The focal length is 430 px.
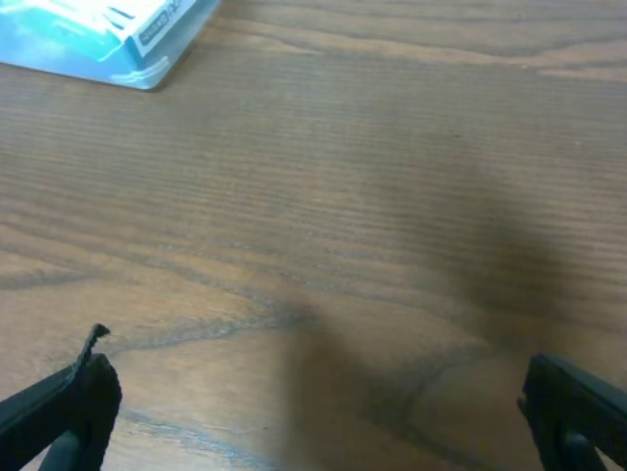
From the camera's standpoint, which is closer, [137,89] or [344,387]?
[344,387]

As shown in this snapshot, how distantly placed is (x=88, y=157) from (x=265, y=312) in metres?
0.150

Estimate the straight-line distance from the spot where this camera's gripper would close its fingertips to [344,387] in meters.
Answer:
0.089

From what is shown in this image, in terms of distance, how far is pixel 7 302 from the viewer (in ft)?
0.687

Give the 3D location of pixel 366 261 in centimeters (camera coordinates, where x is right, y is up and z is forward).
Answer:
(2.6, -1.2, 20.7)

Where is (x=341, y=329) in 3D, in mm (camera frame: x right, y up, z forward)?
(13, -42, 191)

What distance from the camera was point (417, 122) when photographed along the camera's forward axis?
0.814 ft

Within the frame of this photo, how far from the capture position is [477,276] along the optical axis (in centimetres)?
19.8

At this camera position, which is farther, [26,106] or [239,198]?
[26,106]

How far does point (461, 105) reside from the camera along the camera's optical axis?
0.252m

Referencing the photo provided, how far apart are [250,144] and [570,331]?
0.189 metres

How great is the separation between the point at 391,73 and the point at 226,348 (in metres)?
0.195

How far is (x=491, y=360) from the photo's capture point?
0.588ft

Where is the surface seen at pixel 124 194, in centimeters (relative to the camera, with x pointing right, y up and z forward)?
(-10.5, 2.3, 23.7)

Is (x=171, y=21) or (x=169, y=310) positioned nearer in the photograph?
(x=169, y=310)

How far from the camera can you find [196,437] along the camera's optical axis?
17.3 cm

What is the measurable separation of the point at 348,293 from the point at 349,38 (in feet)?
0.610

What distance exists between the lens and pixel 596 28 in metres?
0.279

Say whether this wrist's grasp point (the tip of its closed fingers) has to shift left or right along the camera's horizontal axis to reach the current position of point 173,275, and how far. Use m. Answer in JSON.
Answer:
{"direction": "left", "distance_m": 0.070}

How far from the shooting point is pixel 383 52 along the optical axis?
0.919 feet

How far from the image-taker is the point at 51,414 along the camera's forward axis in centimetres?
7.4

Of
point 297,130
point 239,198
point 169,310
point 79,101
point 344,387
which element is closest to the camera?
point 344,387

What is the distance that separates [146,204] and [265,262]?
7.7 centimetres

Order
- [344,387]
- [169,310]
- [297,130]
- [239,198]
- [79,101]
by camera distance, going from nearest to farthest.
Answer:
[344,387]
[169,310]
[239,198]
[297,130]
[79,101]

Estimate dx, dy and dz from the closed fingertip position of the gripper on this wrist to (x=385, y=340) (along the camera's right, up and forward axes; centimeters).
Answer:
(3.1, -1.2, 9.2)

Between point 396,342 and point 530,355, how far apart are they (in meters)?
0.057

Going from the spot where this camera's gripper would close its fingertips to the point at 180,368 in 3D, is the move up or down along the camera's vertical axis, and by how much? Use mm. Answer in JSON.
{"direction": "down", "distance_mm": 24}
